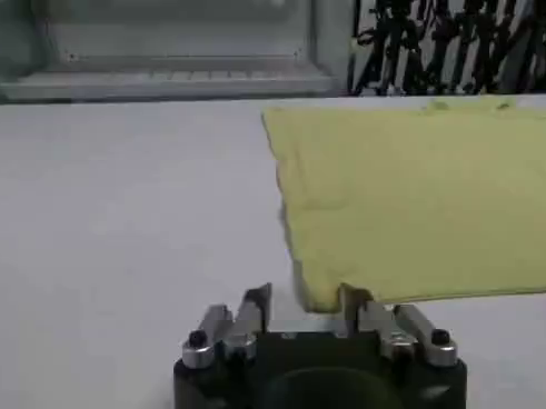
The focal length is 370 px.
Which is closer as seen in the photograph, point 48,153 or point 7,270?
point 7,270

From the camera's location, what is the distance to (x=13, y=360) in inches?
8.17

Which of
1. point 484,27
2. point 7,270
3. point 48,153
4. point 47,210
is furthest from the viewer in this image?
point 484,27

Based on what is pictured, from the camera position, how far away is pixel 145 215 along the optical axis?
33.9 cm

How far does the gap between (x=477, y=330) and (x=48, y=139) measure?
0.527m

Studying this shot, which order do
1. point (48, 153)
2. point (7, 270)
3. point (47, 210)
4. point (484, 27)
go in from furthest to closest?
1. point (484, 27)
2. point (48, 153)
3. point (47, 210)
4. point (7, 270)

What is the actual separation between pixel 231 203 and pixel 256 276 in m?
0.106

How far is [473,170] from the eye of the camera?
0.422 m

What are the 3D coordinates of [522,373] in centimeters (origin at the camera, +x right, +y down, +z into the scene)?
(14.1, 9.6, 19.9)

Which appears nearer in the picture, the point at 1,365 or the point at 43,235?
the point at 1,365

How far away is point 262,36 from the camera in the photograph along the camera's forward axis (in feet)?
4.498

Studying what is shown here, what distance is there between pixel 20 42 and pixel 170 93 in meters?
0.537

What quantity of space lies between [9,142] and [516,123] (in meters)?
0.736

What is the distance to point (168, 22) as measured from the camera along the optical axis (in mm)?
1312

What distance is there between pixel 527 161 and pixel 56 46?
4.780 ft

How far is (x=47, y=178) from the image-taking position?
0.400 metres

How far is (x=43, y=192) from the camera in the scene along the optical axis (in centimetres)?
37.2

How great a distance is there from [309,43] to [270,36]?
0.148m

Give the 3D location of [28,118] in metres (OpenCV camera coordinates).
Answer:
(-0.365, -0.129, 0.560)

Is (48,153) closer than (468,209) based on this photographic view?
No

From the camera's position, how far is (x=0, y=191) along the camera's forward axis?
373 mm

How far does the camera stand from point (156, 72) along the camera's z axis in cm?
115.9

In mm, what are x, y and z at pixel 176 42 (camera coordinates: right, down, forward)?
(-349, -587, 1347)
